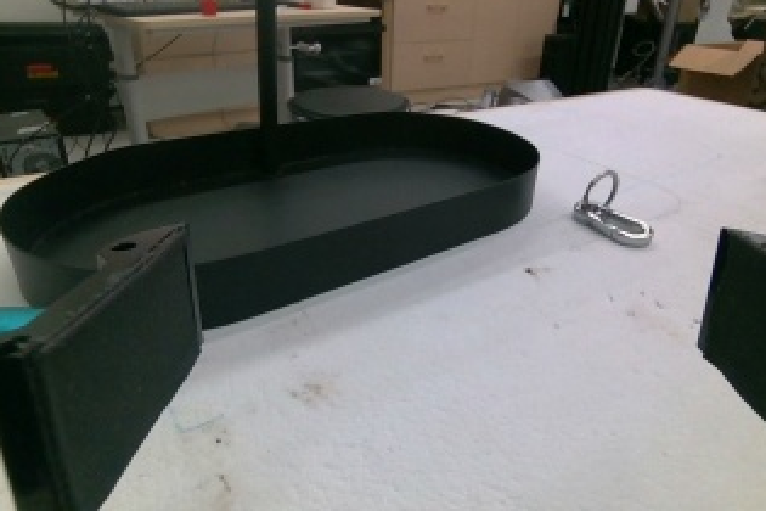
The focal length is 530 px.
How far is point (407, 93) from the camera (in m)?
3.064
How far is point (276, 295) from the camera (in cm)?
21.6
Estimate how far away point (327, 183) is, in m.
0.346
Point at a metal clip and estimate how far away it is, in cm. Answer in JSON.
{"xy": [623, 227], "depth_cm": 29.1}
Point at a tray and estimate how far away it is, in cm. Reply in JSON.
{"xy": [319, 200], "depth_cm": 32.3}
